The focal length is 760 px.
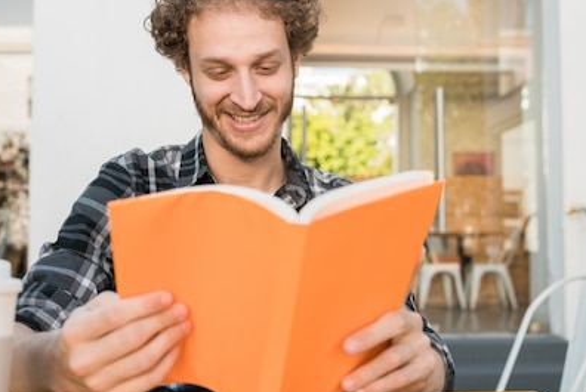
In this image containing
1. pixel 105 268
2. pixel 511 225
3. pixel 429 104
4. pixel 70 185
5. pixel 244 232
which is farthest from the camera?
pixel 429 104

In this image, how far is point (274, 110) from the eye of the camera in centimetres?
146

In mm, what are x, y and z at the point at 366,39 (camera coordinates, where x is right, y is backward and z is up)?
(733, -7582, 1568)

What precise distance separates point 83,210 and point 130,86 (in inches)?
93.8

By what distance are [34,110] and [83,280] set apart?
2.54 metres

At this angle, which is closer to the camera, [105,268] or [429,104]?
[105,268]

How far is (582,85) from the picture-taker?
3.91 metres

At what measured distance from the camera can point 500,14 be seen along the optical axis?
5851 millimetres

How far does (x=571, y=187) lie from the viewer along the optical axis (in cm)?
389

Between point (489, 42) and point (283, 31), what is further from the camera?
point (489, 42)

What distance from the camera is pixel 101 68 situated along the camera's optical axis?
144 inches

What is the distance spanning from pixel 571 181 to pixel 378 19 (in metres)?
3.93

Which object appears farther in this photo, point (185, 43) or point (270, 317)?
point (185, 43)

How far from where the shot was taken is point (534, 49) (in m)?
4.40

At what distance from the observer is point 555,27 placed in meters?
4.03

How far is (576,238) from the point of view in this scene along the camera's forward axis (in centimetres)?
389

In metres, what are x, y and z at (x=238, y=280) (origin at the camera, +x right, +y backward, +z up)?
(-0.05, -0.72, -0.08)

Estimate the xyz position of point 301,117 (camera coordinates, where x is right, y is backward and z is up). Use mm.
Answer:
(66, -6099, 629)

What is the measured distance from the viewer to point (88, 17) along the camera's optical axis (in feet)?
12.0

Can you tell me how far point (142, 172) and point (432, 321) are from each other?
3.70 meters

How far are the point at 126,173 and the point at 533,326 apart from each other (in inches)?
128

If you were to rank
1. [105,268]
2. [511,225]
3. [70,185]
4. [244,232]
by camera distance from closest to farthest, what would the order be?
[244,232]
[105,268]
[70,185]
[511,225]

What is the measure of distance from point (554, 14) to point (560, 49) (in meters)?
0.24
